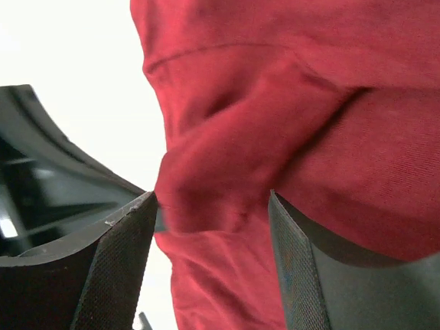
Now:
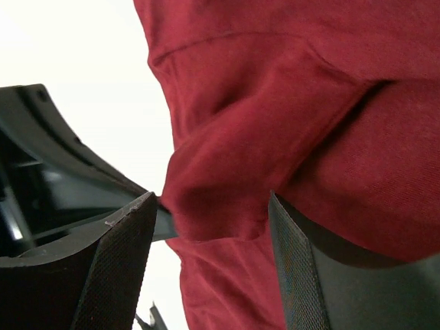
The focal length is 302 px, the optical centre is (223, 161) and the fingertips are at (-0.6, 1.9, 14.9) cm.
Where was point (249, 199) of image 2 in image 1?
[235, 193]
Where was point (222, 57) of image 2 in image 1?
[214, 65]
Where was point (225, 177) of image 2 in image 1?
[214, 173]
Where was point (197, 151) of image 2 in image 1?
[188, 151]
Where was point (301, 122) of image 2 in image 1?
[287, 123]
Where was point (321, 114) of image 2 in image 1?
[306, 117]
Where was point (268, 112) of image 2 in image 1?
[257, 115]
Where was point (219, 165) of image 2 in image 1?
[209, 163]
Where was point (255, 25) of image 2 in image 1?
[247, 37]
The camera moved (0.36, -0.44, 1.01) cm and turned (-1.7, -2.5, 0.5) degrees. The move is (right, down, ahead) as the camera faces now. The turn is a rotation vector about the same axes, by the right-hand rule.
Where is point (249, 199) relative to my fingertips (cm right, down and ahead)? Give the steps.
In image 1: (235, 193)
Lens distortion: too large to triangulate
Depth ≈ 16.0 cm
Right of the camera = (x - centre x) × depth / focal length = (249 - 223) × 16.0 / 302 = 1.4 cm
Down from the camera = (y - centre y) × depth / focal length = (199 - 161) × 16.0 / 302 = 2.0 cm
Offset = (right, down, depth) - fingertips = (1.4, 2.0, 16.0) - (-0.6, 1.9, 14.9) = (2.0, 0.1, 1.1) cm
Is that point where the fingertips would close? maybe
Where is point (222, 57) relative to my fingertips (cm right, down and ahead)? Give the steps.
In image 1: (214, 65)
Lens distortion: small
Without the rotation = (214, 65) rotated by (1.7, 2.5, -0.5) degrees = (226, 55)
Shift in x = 226 - 222 = 4 px, too small to triangulate
Depth ≈ 20.0 cm
Right of the camera = (x - centre x) × depth / focal length = (222 - 223) × 20.0 / 302 = -0.1 cm
Down from the camera = (y - centre y) × depth / focal length = (57 - 161) × 20.0 / 302 = -6.9 cm
Offset = (right, down, depth) - fingertips = (-0.1, -6.9, 20.0) - (-0.6, 1.9, 14.9) = (0.5, -8.8, 5.1) cm
Is that point where the fingertips would close? no
